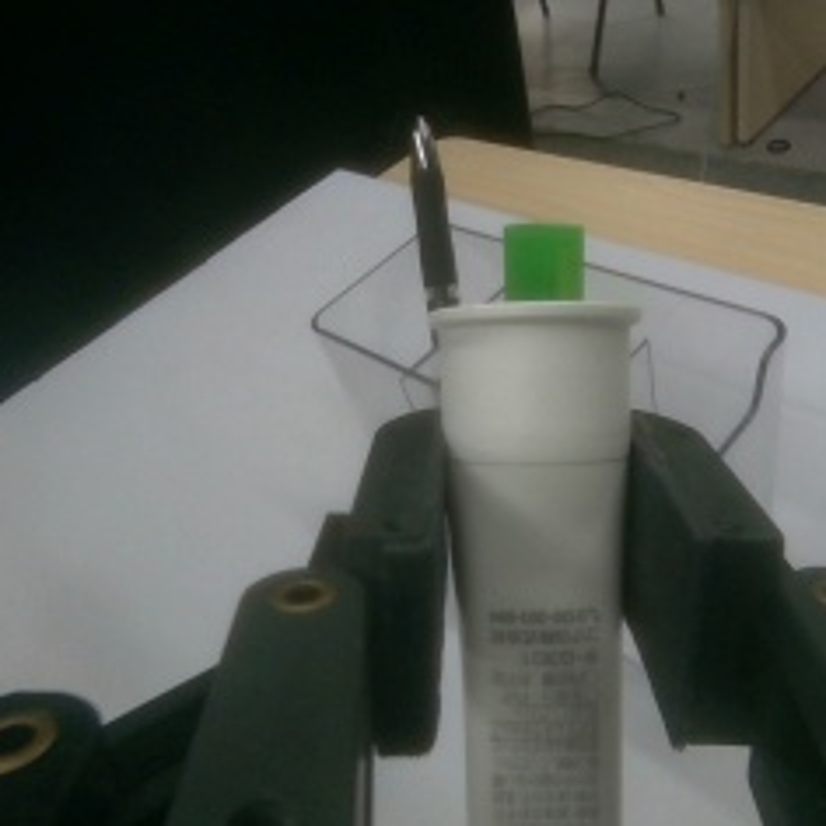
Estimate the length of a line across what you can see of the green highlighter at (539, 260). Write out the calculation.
Actual span ~ 2.3 cm
Opposite edges: (505, 260), (582, 260)
Span in pixels = 582 - 505 = 77 px
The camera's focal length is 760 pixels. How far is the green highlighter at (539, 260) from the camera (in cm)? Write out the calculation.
Distance from the camera = focal length * actual span / span in pixels = 760 * 2.3 / 77 = 22.7 cm
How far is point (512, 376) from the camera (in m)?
0.075
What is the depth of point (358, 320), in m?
0.250
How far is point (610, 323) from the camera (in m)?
0.075
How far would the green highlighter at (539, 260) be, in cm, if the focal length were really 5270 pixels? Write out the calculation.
Distance from the camera = focal length * actual span / span in pixels = 5270 * 2.3 / 77 = 157.4 cm
